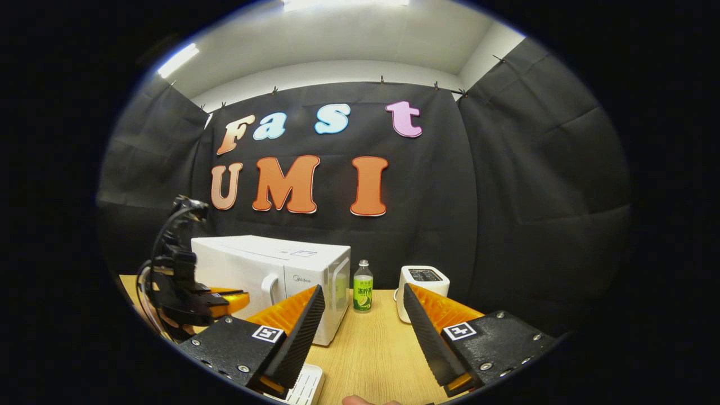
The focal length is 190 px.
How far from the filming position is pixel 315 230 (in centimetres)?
74.7

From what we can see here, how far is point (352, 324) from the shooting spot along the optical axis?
422 mm

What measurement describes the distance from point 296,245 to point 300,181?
1.256 feet

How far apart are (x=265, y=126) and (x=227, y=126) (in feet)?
1.166

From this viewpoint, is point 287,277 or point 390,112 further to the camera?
point 390,112

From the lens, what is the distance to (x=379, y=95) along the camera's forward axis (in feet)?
2.675

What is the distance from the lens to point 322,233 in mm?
745

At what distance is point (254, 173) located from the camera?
778mm

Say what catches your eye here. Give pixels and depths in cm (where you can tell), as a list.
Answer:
- green-labelled plastic bottle (363,292): 50.3 cm
- white slotted tray (306,385)
- white toaster (439,285): 39.4 cm

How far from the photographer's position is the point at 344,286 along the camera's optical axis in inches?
17.98

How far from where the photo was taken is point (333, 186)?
2.504 ft

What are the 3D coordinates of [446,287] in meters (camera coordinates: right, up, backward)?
(0.230, -0.243, -0.391)

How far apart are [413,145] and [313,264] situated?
728mm

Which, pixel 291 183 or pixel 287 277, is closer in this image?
pixel 287 277

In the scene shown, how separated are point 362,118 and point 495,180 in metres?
0.726

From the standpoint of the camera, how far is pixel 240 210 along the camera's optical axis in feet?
2.503

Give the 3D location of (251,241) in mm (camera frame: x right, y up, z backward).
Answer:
(-339, -120, -466)

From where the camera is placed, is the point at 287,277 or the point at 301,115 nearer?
the point at 287,277
